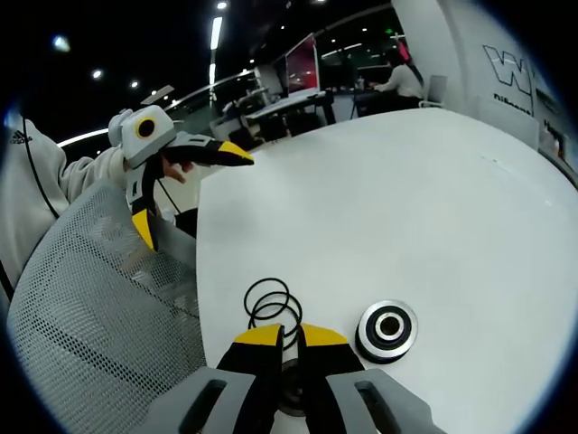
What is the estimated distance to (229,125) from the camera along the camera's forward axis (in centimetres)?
286.3

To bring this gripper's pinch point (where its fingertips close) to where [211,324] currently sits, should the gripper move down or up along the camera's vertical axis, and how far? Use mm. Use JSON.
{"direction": "down", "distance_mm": 30}

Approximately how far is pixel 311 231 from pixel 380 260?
0.277 feet

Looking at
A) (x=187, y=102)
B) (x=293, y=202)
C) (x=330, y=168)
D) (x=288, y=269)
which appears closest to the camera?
(x=288, y=269)

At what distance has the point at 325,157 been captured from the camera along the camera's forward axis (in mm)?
358

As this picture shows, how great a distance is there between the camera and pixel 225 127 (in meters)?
2.874

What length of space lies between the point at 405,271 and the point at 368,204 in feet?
0.337

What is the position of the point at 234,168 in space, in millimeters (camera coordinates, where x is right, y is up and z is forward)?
(-152, 156, 469)

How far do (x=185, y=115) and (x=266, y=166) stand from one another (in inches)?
184.97

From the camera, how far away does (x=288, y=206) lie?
263 millimetres

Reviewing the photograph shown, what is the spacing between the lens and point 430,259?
0.467ft

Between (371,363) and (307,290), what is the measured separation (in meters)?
0.083

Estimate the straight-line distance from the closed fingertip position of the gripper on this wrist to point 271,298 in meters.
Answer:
0.044

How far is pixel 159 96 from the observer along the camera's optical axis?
2.660 metres

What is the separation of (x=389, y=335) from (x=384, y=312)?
17mm

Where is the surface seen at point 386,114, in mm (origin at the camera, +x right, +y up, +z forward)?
(362, 434, 571)

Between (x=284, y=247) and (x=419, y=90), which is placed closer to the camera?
(x=284, y=247)

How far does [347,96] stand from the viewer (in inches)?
61.62

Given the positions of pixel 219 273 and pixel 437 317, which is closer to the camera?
pixel 437 317

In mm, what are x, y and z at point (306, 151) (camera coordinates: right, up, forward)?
(33, 175, 412)

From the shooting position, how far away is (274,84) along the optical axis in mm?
3624

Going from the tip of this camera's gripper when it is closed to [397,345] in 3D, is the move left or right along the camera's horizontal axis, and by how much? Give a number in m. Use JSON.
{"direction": "right", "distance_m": 0.061}

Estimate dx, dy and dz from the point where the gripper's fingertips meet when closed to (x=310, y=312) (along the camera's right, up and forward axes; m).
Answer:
(0.011, -0.007, 0.018)

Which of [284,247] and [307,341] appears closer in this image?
[307,341]

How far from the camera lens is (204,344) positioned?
0.139 meters

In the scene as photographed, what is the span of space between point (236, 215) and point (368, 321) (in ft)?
0.780

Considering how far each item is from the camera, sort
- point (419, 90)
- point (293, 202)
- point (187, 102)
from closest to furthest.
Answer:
point (293, 202) < point (419, 90) < point (187, 102)
